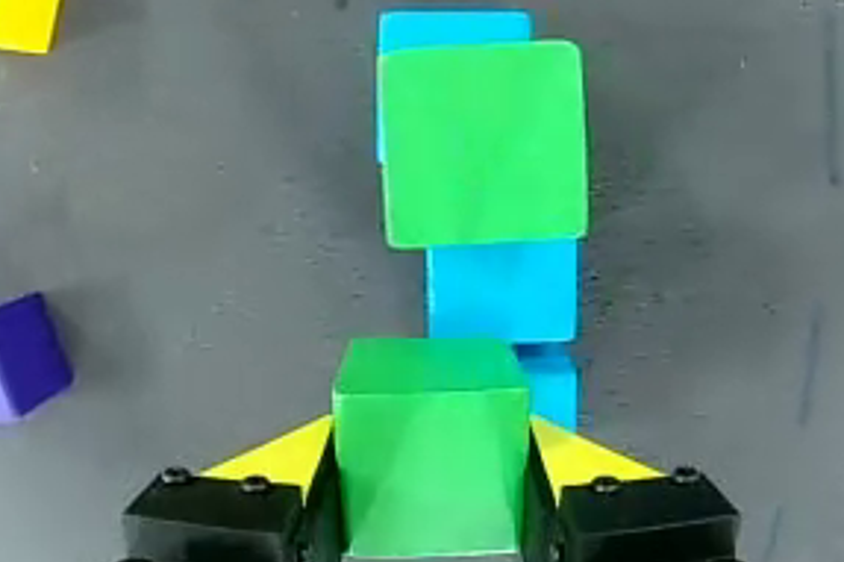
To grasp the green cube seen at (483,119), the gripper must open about 28 mm.
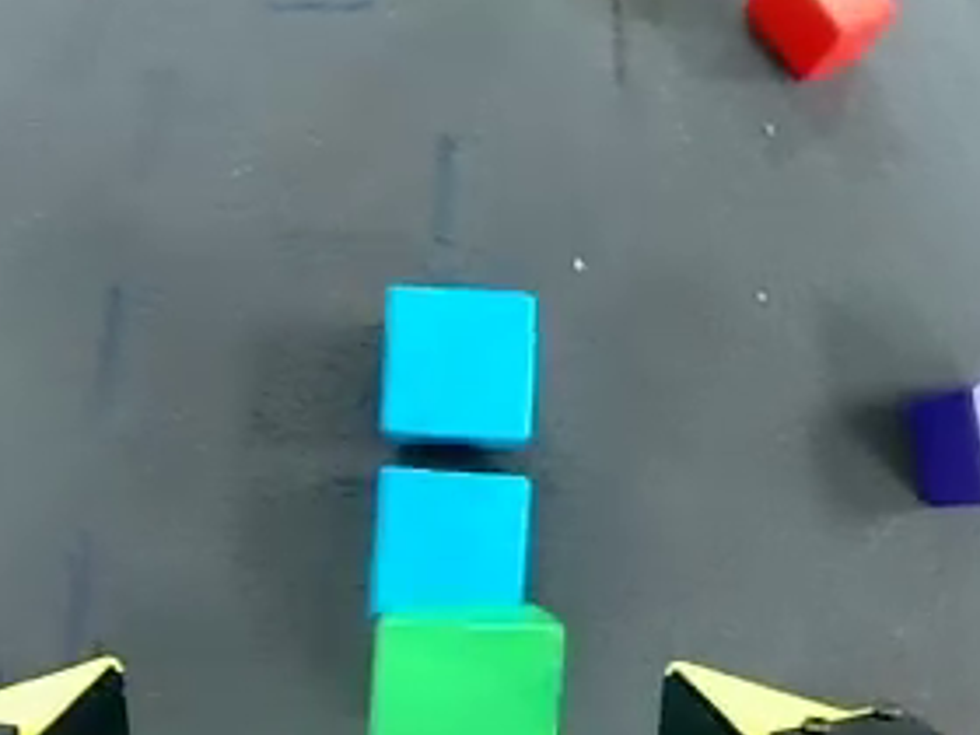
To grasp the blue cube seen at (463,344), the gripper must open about 30 mm.
